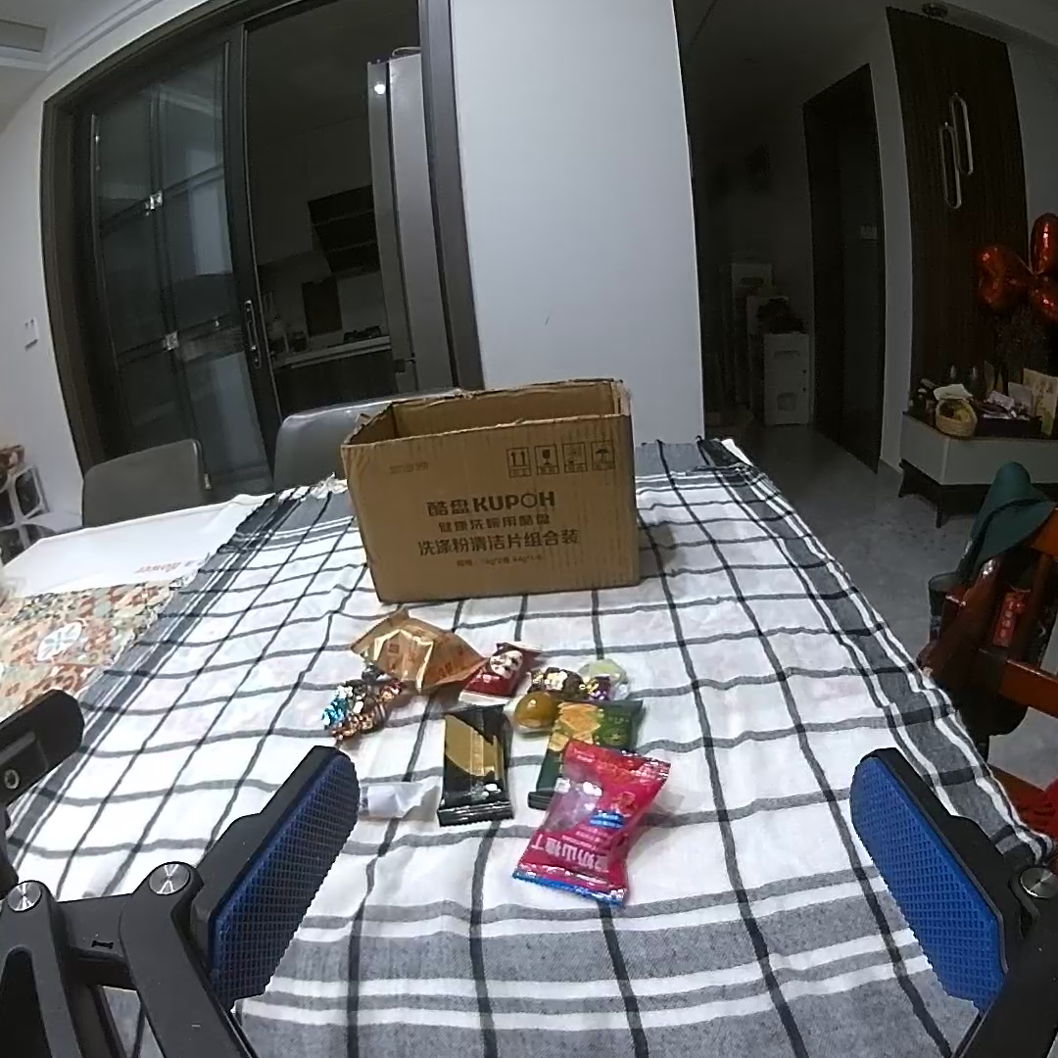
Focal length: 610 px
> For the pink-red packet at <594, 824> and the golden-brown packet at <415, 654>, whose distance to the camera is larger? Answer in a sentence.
The golden-brown packet is deeper.
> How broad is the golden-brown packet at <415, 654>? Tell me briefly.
46 mm or so.
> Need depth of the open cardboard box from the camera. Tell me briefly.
476 mm.
